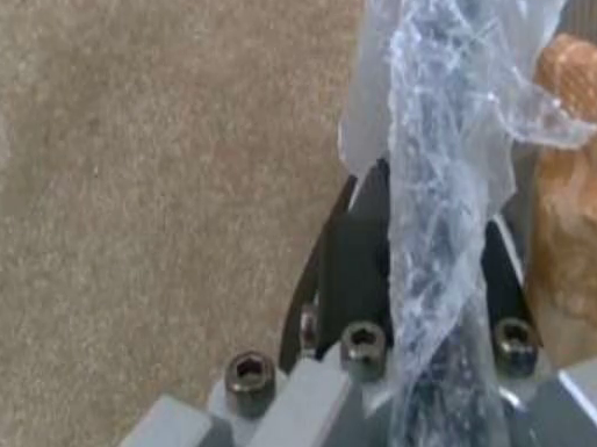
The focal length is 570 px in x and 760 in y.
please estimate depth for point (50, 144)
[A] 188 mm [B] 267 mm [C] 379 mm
C
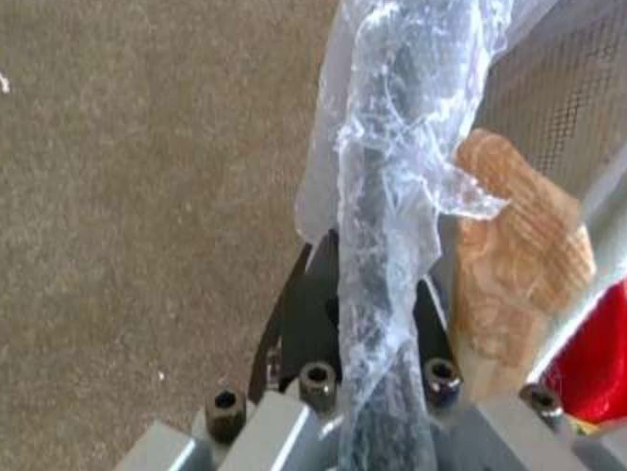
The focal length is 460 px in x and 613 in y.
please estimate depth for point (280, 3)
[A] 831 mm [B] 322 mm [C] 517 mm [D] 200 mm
C
